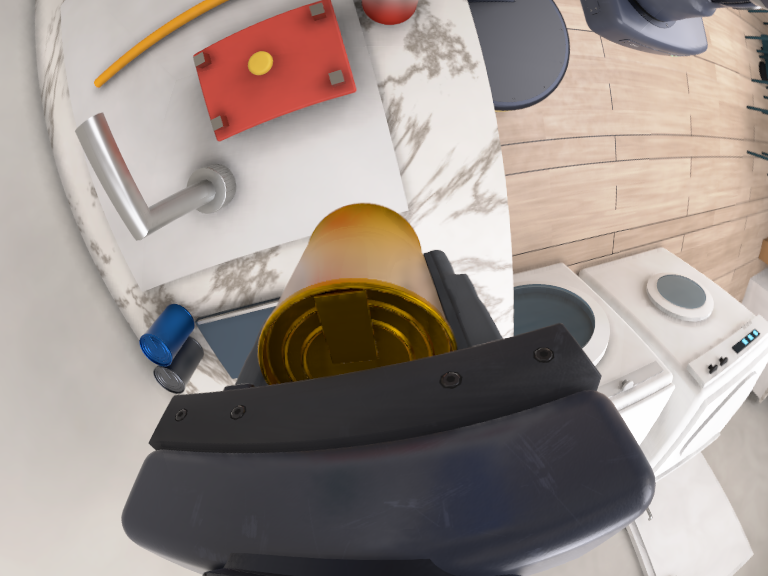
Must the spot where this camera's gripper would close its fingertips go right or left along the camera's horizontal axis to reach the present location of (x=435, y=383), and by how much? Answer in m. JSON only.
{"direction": "right", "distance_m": 0.019}

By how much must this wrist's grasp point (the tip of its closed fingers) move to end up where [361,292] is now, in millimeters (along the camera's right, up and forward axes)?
(2, -3, -78)

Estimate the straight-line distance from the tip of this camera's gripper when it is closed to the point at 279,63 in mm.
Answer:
248

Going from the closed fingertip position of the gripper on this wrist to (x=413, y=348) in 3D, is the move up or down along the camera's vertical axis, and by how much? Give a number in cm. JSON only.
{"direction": "down", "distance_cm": 2.0}

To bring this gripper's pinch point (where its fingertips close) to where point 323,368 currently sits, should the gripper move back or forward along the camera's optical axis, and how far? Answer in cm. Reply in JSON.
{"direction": "back", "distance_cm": 6.2}

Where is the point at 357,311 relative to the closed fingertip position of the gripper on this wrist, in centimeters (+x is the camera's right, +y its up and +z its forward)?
(0.1, -0.8, -7.5)

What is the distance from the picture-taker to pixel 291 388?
0.069m

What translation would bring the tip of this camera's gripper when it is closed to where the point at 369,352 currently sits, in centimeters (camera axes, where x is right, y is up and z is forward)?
(0.4, -2.1, -6.8)

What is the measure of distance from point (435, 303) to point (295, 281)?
0.139 feet

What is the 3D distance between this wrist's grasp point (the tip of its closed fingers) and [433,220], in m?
0.245

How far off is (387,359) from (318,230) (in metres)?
0.072

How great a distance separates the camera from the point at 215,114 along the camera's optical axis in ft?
0.822

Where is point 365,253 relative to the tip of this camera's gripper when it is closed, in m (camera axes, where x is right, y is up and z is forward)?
(0.003, 0.008, -0.063)

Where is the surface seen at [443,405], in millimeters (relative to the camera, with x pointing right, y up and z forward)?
(11, -22, 55)

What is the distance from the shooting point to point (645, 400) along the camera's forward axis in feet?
2.138

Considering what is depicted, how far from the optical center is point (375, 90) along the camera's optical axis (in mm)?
288

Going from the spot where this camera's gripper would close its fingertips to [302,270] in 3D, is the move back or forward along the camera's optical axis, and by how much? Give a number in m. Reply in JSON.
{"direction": "back", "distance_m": 0.061}

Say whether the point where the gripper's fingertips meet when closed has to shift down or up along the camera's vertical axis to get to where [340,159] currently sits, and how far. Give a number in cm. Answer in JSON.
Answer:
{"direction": "up", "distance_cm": 14.3}

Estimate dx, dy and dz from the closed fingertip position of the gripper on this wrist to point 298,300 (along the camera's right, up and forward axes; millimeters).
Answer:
(-14, -5, -79)

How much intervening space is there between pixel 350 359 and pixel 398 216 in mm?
84
